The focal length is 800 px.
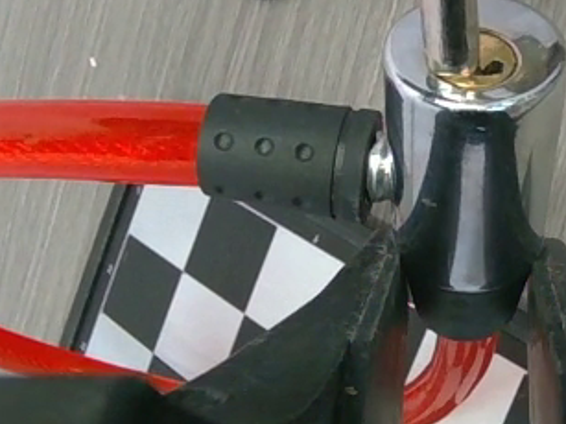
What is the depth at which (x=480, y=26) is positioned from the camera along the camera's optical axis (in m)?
0.09

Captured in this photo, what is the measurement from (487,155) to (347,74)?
0.21 metres

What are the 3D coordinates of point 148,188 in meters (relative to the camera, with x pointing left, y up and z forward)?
(0.052, 0.010, 0.344)

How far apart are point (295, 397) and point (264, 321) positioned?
8.80 inches

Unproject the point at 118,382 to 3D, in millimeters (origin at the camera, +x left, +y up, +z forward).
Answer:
(7, -8, 41)

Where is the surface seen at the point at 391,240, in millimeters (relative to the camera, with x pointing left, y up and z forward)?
(-18, -5, 134)

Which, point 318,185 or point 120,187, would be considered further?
point 120,187

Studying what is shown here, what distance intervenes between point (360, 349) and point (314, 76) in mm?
233

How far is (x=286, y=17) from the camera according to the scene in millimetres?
326

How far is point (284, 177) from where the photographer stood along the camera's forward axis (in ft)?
0.39

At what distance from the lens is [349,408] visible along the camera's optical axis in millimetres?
81

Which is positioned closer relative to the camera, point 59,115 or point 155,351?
point 59,115

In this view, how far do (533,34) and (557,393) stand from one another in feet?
0.15

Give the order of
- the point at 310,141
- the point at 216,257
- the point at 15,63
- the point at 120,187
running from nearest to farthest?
1. the point at 310,141
2. the point at 216,257
3. the point at 120,187
4. the point at 15,63

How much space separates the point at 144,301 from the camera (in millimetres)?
341

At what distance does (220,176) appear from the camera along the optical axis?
0.12 meters

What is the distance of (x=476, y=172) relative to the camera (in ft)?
0.33

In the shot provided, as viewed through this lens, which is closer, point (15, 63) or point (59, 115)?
point (59, 115)

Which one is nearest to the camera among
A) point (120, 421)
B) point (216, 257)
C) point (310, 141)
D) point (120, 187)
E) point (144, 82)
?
point (120, 421)

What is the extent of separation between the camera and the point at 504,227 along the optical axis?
11.1cm

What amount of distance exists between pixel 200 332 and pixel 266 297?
36mm

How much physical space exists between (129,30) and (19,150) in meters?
0.26

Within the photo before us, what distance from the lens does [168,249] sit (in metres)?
0.33
